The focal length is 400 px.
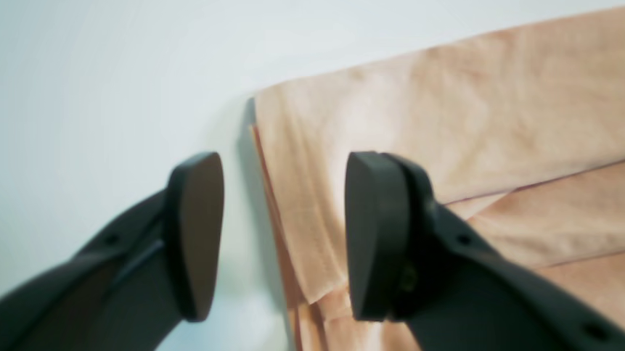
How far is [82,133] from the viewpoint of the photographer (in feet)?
0.700

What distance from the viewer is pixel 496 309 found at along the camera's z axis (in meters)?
0.066

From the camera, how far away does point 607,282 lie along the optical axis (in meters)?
0.171

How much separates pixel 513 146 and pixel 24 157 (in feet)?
0.838

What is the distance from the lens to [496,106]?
0.624 feet

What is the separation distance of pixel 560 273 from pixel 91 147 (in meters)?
0.238

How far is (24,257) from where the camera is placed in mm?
201

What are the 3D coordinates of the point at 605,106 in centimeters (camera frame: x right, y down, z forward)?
(13.5, -3.2, 18.9)

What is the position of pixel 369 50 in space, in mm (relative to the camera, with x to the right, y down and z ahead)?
(30, -67, 218)

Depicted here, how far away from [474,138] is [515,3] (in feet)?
0.277

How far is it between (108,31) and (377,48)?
0.153m

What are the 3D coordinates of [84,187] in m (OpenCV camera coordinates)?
(-0.122, 0.006, 0.206)

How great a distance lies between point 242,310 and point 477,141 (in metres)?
0.139

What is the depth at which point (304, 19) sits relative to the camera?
0.741ft

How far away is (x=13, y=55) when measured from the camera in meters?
0.230

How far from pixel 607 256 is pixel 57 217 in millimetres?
266

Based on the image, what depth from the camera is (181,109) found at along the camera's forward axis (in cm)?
21.5

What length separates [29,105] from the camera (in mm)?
221
